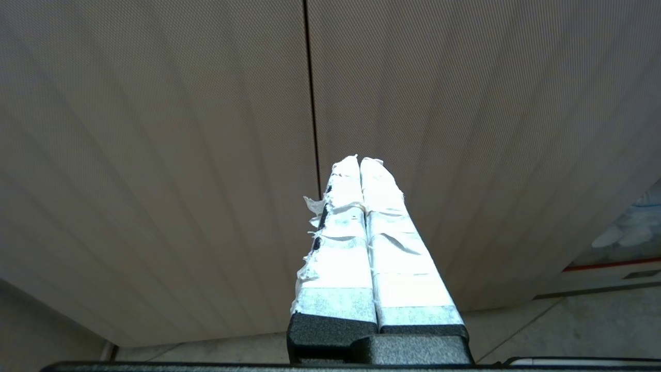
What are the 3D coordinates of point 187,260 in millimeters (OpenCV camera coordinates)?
(-186, 88, 437)

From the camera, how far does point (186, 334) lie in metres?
0.643

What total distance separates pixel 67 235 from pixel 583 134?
22.13 inches

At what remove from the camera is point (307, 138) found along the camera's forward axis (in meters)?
0.302

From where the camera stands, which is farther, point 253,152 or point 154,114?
point 253,152

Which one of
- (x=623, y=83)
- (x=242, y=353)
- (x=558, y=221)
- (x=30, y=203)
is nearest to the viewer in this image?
(x=623, y=83)

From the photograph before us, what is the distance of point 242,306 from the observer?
572 mm

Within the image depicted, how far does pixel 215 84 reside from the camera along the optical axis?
0.253 metres

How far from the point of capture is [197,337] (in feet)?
2.181

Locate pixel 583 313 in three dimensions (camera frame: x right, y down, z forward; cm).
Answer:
(56.9, 27.3, 74.9)

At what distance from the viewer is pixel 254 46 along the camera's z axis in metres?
0.234

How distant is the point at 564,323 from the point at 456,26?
77.3cm

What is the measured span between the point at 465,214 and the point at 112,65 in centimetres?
39.6

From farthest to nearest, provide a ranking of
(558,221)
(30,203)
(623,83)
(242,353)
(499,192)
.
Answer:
(242,353) > (558,221) > (499,192) > (30,203) > (623,83)

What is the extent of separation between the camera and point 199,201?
1.154 feet

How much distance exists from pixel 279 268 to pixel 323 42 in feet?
1.096

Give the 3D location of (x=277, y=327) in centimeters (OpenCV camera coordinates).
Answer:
(-10.7, 27.1, 67.3)

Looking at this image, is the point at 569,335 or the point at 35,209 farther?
the point at 569,335

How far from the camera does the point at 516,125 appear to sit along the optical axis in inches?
12.60

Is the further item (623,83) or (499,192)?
(499,192)

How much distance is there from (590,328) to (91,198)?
0.943 metres

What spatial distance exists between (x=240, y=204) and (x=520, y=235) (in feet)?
1.303

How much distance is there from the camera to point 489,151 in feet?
1.128
